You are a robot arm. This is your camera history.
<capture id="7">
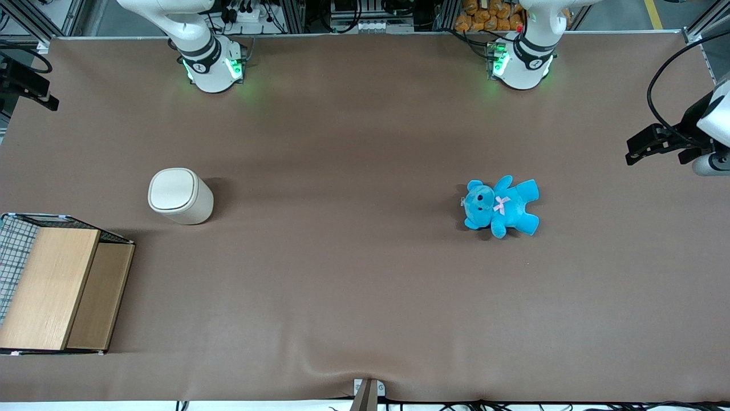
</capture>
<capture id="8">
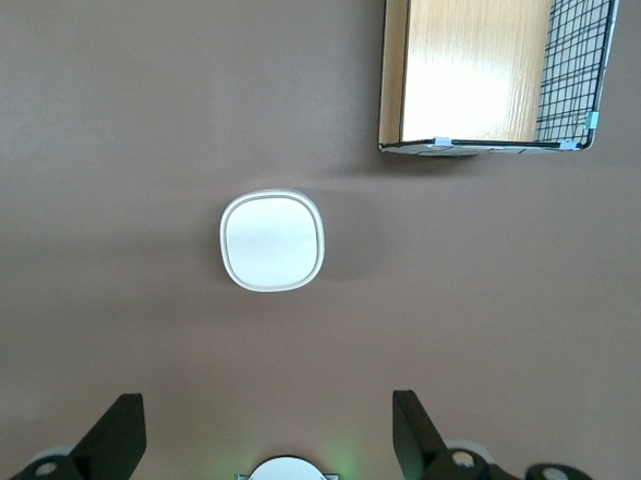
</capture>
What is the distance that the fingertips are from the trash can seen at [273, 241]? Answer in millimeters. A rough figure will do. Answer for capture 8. 389 millimeters
